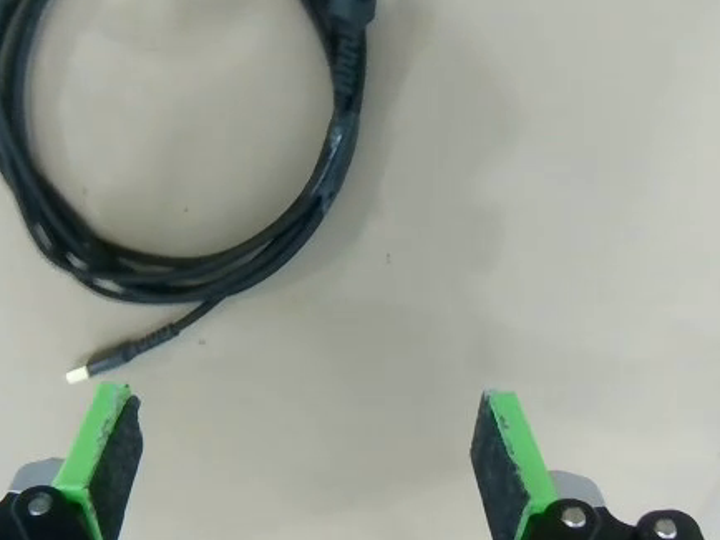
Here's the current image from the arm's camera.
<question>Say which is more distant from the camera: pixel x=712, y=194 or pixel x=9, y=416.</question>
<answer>Pixel x=9, y=416</answer>
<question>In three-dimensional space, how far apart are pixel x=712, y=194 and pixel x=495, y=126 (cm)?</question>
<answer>10.8 centimetres</answer>
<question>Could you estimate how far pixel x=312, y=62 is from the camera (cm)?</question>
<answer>21.5 centimetres</answer>
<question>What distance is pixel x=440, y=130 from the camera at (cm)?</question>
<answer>22.5 centimetres</answer>
